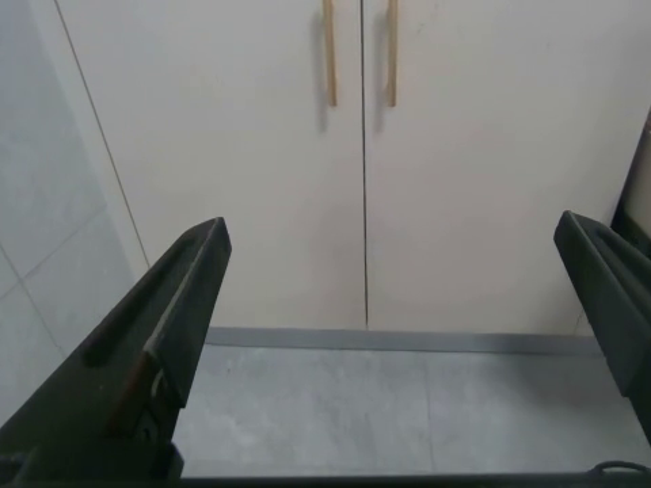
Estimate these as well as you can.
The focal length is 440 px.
nearer the camera? the point at (419,218) or the point at (547,56) -> I'd say the point at (547,56).
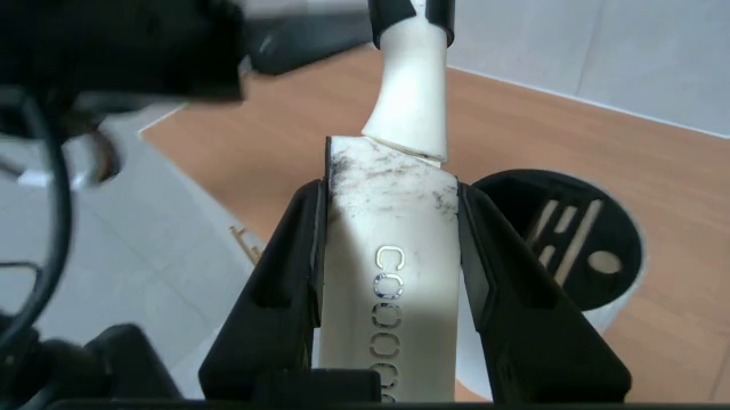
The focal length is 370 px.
nearer the camera? the point at (710,226) or the point at (619,337) -> I'd say the point at (619,337).
